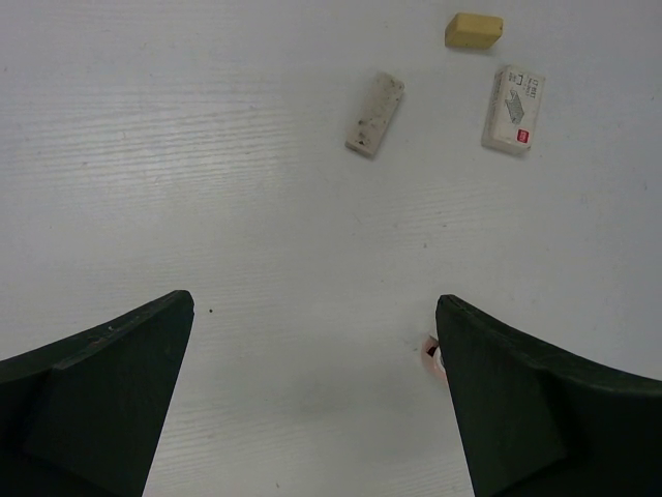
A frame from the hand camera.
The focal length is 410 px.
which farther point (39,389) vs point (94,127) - Point (94,127).
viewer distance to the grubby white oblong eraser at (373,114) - 26.7cm.
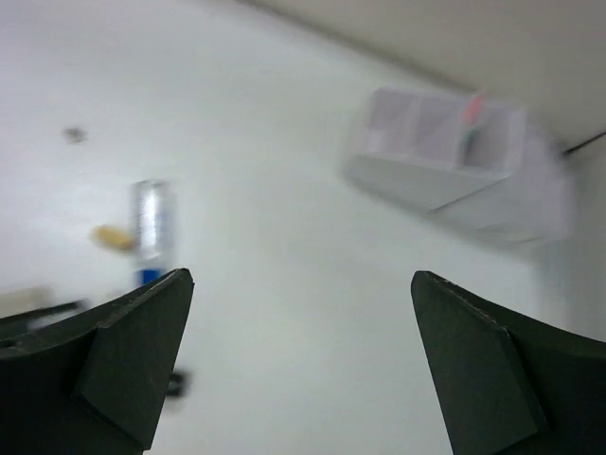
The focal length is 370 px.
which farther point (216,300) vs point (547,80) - Point (547,80).
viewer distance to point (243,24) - 49.5cm.
